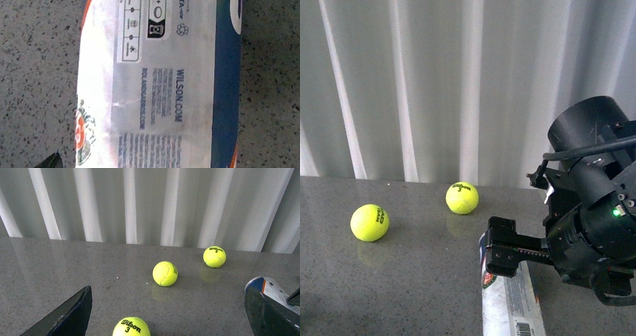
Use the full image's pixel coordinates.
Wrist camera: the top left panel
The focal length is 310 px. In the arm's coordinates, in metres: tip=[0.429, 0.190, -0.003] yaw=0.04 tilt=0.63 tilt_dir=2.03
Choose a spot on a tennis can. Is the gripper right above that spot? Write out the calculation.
Tennis can: at (161, 99)
Spot straight below the gripper: (187, 161)
Gap right in the picture ≈ -0.009 m
Gap up in the picture ≈ 0.021 m
Picture right, in the arm's axes = (cos(yaw), sin(yaw)) = (cos(0.04), sin(0.04)) = (0.999, 0.040)
Picture up, in the arm's axes = (-sin(yaw), cos(yaw)) = (-0.040, 0.999)
Move = gap right × picture right + gap up × picture up = -0.009 × (0.999, 0.040) + 0.021 × (-0.040, 0.999) = (-0.010, 0.021) m
Goal = tip + move = (0.429, 0.190) + (-0.010, 0.021) = (0.419, 0.211) m
Distance to move = √((-0.010)² + 0.021²) = 0.023 m
Lined up (within 0.02 m)? 0.023 ≥ 0.02, so no
